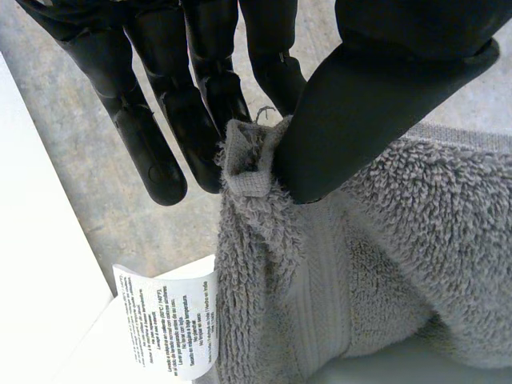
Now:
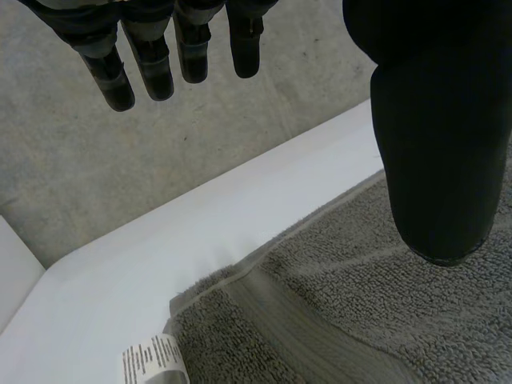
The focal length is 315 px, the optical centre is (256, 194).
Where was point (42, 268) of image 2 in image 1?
[112, 295]
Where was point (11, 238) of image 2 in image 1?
[91, 262]
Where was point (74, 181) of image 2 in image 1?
[152, 215]
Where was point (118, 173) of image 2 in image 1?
[193, 212]
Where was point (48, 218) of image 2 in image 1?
[124, 248]
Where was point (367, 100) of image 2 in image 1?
hidden
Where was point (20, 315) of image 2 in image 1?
[89, 340]
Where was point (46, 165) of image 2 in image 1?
[131, 198]
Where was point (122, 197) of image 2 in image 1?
[193, 235]
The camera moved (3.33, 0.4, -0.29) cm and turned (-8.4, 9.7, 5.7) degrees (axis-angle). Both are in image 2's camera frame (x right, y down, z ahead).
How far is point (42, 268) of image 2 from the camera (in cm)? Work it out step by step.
Same point in image 1: (112, 295)
Lens distortion: small
Corrected for the turn = (112, 295) rotated by (8.4, -9.7, -5.7) degrees = (59, 270)
Shift in x = 59 − 42 = 17 px
Pixels from centre = 59 − 256 = -197 px
Depth = (focal length × move right − pixels from centre × move ahead) ÷ shift = (315 × 3.33 − (-197) × (-0.29)) ÷ 17 = (1048.95 − 57.13) ÷ 17 = 991.82 ÷ 17 = 58.3 cm
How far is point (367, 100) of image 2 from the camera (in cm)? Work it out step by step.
Same point in image 1: hidden, so can't triangulate
Depth ≈ 73.8 cm
